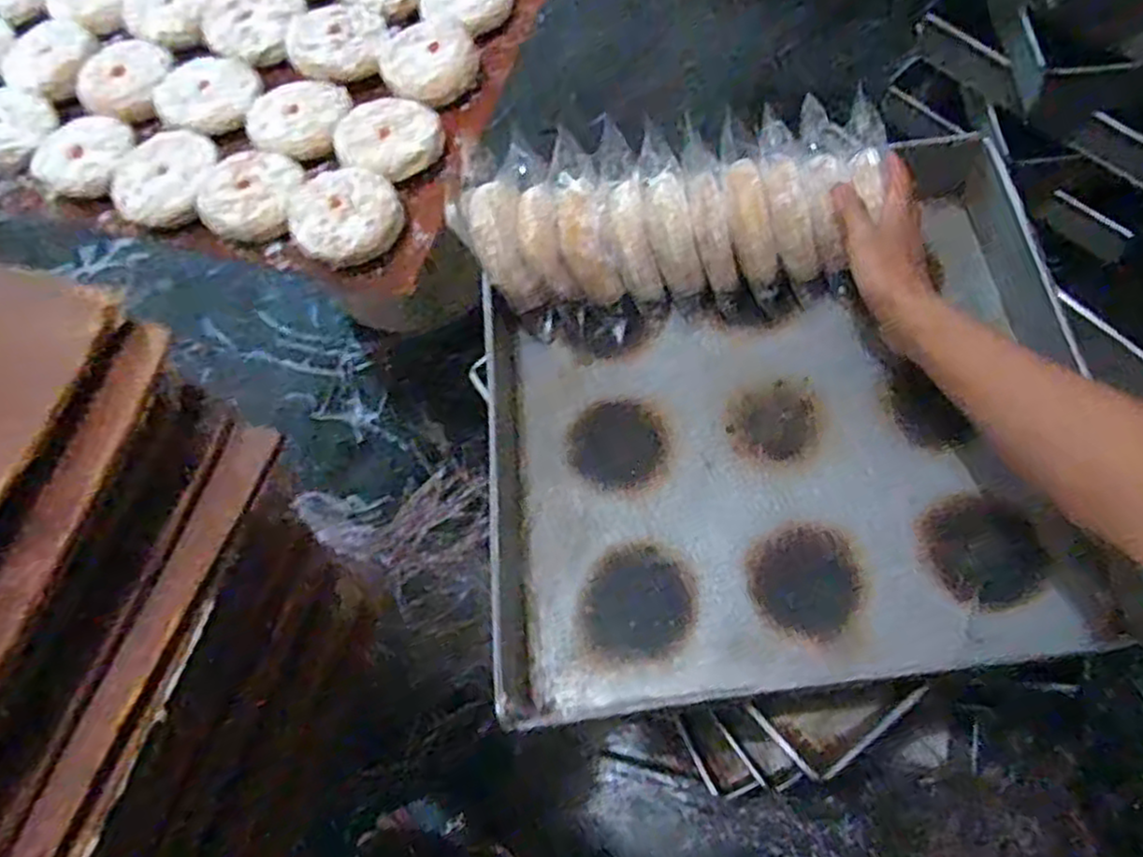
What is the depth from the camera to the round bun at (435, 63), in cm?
67.8
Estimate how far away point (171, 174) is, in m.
0.633
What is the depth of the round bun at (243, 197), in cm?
63.6
